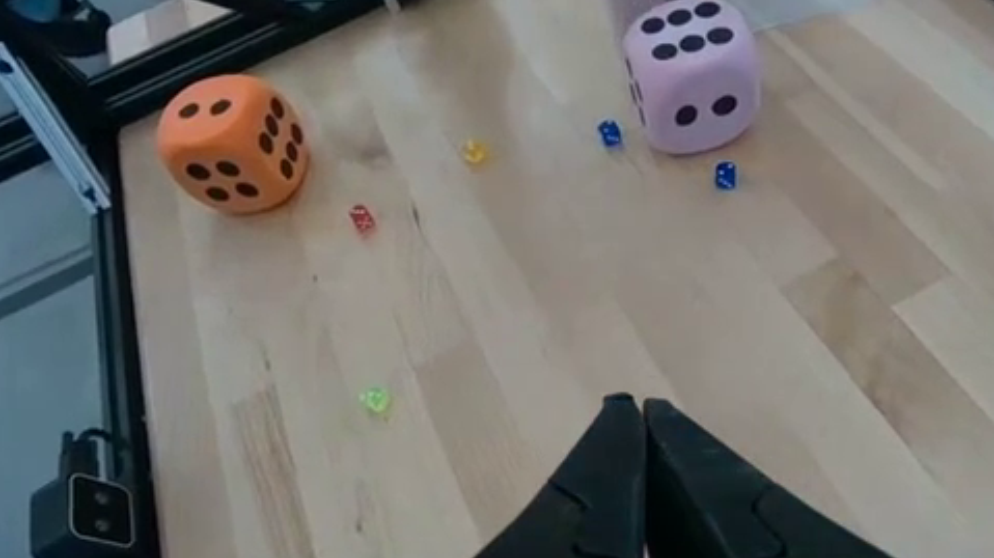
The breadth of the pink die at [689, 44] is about 0.09 m.
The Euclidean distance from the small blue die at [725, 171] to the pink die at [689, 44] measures 0.09 m.
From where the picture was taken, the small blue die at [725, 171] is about 0.47 m away.
